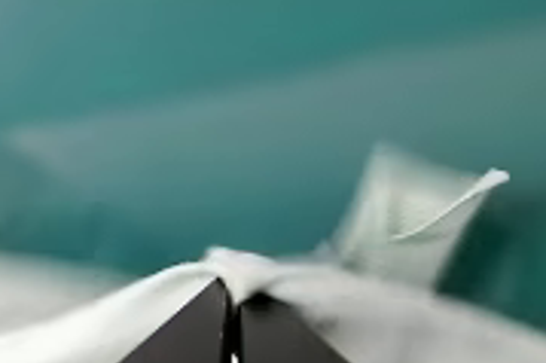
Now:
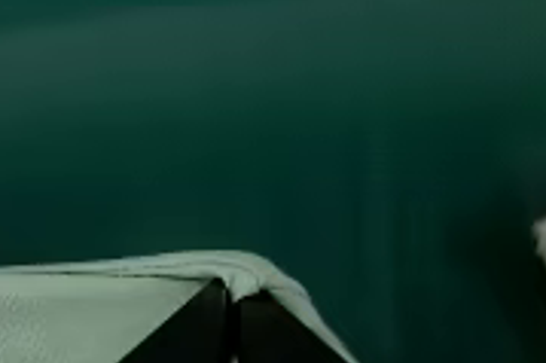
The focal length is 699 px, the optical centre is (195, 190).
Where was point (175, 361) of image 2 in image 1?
on the gripper
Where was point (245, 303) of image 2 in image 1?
on the gripper
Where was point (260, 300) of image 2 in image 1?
on the gripper
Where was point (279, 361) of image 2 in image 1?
on the gripper
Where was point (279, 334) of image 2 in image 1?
on the gripper
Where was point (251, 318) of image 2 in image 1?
on the gripper
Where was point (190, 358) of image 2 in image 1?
on the gripper
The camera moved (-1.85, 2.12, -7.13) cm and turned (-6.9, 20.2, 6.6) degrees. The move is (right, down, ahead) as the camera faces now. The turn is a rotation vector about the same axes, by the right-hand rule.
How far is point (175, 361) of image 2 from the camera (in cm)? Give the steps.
Match in image 1: it moves with the camera, so can't triangulate
Depth: about 11.9 cm
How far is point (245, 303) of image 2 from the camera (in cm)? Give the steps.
Match in image 1: it moves with the camera, so can't triangulate
Depth: about 14.8 cm
